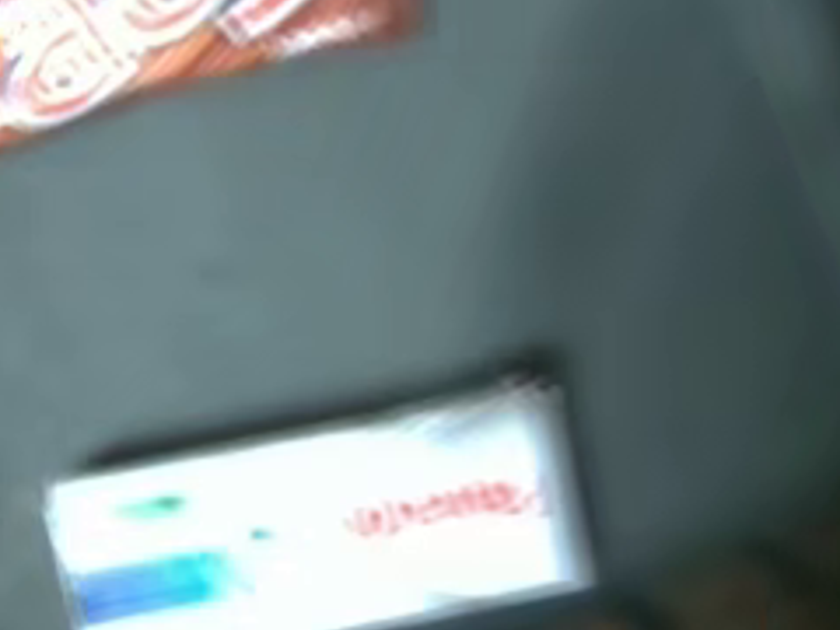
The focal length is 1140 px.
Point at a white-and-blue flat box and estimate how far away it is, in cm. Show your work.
Location: (320, 526)
Edges: (68, 586), (571, 478)
Size in pixels = sqrt((571 - 68)^2 + (586 - 478)^2) = 514 px
True size ≈ 13.3 cm
Depth = focal length * true size / size in pixels = 1140 * 13.3 / 514 = 29.5 cm
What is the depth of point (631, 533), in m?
0.303
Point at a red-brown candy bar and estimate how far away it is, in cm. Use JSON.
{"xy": [50, 29], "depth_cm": 30.9}
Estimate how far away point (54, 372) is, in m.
0.309
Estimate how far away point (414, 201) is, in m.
0.312
